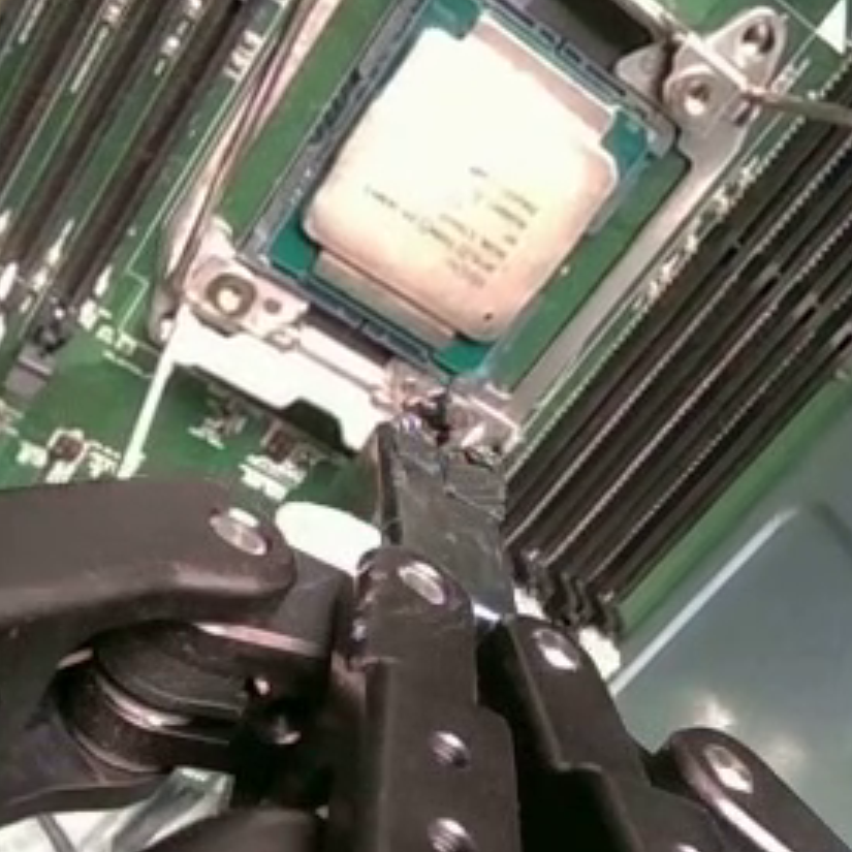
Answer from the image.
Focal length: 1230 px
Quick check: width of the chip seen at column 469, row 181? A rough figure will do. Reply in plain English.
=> The chip seen at column 469, row 181 is roughly 4 centimetres across.
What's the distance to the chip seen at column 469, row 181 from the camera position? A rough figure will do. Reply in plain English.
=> The chip seen at column 469, row 181 lies at roughly 20 centimetres from the camera.
